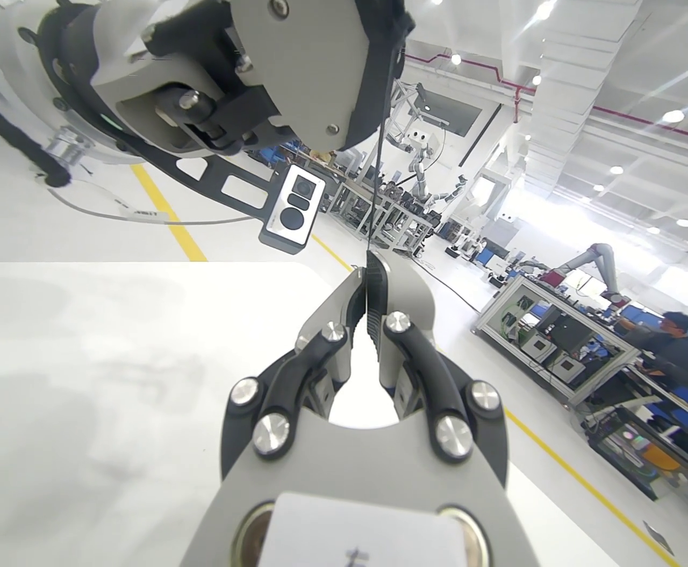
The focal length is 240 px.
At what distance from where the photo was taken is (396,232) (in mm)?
4199

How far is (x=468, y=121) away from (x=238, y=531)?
7591 millimetres

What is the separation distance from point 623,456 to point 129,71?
3438 millimetres

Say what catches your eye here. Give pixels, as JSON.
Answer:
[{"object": "zip tie", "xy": [376, 183]}]

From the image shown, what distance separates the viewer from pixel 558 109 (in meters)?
4.282

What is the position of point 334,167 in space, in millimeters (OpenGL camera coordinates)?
(-518, 1672, -4095)

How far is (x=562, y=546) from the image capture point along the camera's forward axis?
359mm

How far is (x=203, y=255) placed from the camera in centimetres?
159.4

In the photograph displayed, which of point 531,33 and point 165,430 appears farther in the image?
point 531,33

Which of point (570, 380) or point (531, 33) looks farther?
point (531, 33)

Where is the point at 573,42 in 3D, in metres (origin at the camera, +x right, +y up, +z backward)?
(2.802, 3.004, -3.209)

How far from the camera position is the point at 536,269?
4120 mm

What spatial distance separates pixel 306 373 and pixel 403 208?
4.060 meters

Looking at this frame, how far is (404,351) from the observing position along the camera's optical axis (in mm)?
80

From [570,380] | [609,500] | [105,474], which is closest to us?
[105,474]

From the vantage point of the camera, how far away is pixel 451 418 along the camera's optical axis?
0.059 meters

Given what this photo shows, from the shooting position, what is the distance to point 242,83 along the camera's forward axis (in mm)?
89

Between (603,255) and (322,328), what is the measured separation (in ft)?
12.457
